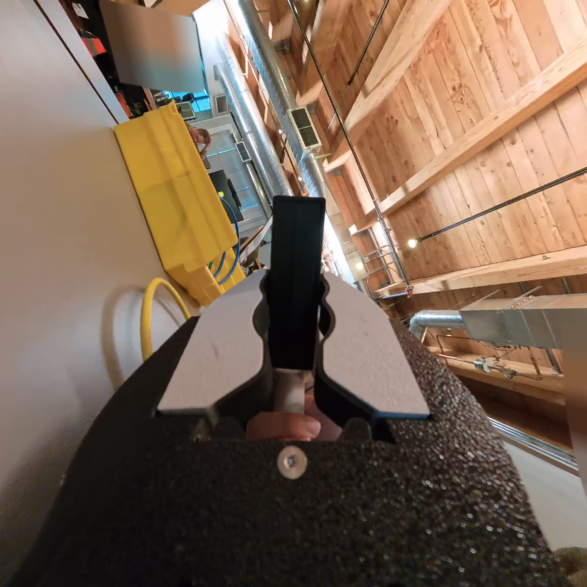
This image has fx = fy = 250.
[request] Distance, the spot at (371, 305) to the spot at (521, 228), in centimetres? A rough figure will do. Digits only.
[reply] 318
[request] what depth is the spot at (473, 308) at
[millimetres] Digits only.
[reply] 2261
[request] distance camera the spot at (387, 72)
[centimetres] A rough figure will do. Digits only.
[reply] 268
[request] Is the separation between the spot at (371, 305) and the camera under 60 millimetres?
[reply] no
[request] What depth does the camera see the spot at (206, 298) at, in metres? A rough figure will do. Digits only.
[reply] 0.43
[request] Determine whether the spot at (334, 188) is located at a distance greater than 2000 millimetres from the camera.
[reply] yes
